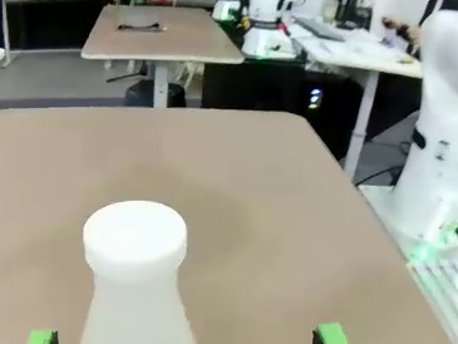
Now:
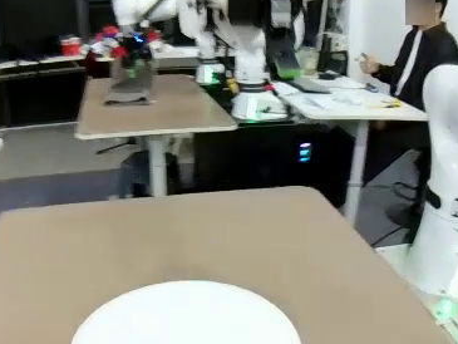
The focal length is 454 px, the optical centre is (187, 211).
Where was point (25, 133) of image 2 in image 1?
[39, 57]
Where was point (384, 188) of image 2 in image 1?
[391, 147]
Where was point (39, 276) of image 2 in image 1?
[11, 166]
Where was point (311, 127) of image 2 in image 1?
[324, 75]
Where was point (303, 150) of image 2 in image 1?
[313, 96]
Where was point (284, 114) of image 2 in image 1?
[293, 55]
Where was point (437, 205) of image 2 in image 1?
[422, 145]
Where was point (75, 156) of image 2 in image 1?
[86, 82]
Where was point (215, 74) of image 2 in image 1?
[231, 11]
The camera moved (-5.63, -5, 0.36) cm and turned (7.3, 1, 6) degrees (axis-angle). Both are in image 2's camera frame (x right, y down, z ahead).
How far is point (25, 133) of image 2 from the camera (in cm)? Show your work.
In image 1: (39, 57)
Lens distortion: too large to triangulate
Depth ~ 441.5 cm
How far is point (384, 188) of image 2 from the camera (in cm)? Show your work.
In image 1: (391, 147)
Lens distortion: too large to triangulate
Depth ~ 284.1 cm
